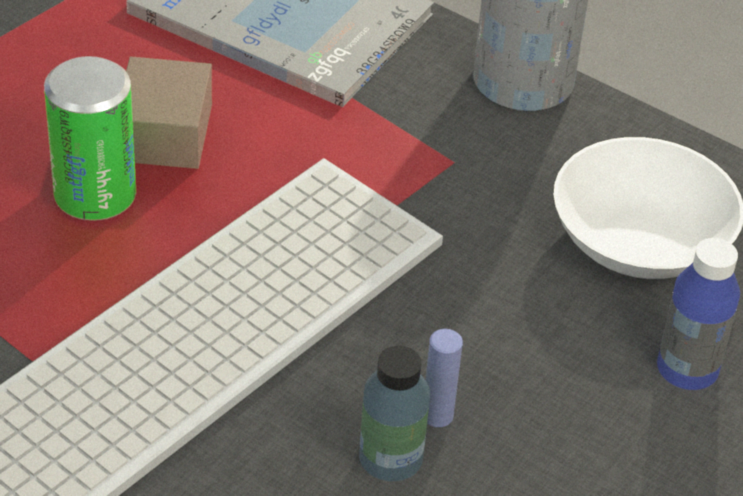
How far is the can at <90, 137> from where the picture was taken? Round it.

1.5 m

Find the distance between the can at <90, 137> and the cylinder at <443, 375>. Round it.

0.3 m

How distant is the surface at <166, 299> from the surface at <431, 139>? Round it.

0.3 m

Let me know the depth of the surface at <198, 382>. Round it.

1.4 m

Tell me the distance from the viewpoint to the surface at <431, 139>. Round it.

1.6 m

